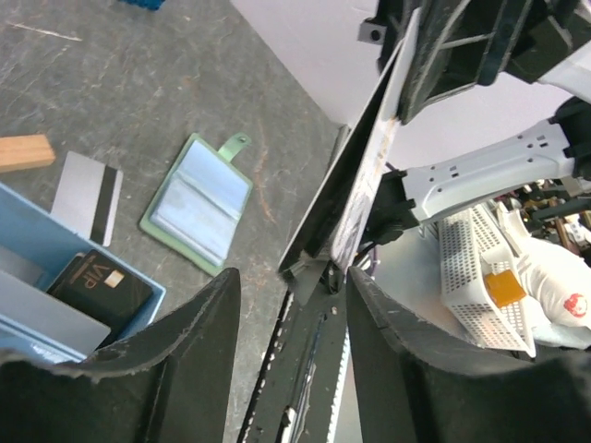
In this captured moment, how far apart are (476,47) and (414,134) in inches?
25.74

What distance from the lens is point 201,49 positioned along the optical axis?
1.918 feet

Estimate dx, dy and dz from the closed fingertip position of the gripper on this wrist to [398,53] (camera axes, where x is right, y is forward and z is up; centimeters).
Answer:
(4.1, 0.3, 8.4)

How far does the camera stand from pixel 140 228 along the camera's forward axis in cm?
39.9

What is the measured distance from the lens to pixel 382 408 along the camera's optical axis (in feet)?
0.24

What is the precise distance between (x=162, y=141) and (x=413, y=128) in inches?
21.14

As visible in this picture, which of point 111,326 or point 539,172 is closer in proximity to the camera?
point 111,326

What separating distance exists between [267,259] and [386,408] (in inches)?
17.73

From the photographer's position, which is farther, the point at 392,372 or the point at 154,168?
the point at 154,168

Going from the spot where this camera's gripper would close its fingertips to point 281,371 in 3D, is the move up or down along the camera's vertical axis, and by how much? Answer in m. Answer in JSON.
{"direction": "down", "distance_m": 0.155}

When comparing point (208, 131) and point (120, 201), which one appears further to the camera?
point (208, 131)

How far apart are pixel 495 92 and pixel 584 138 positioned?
0.31 metres

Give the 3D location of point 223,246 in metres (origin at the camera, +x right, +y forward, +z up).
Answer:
(-0.082, 0.452, -0.029)

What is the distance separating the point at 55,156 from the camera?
36.2 cm

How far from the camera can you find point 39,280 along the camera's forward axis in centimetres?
31.3

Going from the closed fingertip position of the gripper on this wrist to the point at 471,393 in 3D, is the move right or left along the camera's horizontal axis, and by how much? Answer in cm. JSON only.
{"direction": "right", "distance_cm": 2.1}

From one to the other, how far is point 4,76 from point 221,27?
1.223 ft

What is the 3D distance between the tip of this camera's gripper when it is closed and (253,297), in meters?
0.34

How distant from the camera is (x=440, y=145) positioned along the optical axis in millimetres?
821

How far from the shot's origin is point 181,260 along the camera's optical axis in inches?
16.54

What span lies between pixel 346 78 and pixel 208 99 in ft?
1.07

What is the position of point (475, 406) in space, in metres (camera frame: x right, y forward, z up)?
(0.020, 0.043, -0.020)

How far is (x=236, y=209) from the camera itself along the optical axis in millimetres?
497

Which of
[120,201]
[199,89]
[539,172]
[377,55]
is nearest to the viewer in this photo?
[120,201]

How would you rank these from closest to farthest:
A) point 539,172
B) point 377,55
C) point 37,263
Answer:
1. point 37,263
2. point 539,172
3. point 377,55

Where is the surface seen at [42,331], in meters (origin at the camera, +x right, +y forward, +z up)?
(-0.175, 0.273, -0.076)

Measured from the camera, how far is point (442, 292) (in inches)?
34.20
